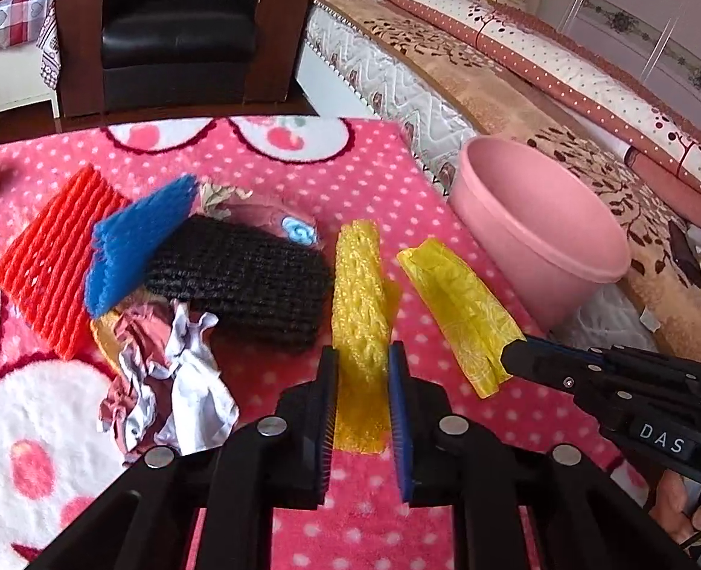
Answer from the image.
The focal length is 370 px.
**Question:** Depth-wise, the surface at (340, 74) or the bed located at (511, 60): which comes first?
**Answer:** The bed located at (511, 60).

**Question:** Say which is nearer to the lens: the black armchair located at (179, 12) or the surface at (638, 50).
**Answer:** The black armchair located at (179, 12).

**Question:** How far from the camera would you say the pink dotted blanket located at (348, 556) is? A rough figure will do.
**Answer:** About 14 centimetres.

**Question:** What's the camera-distance offset of the surface at (64, 305) beyond the surface at (252, 453)? A rough figure will do.
**Answer:** About 8 centimetres.

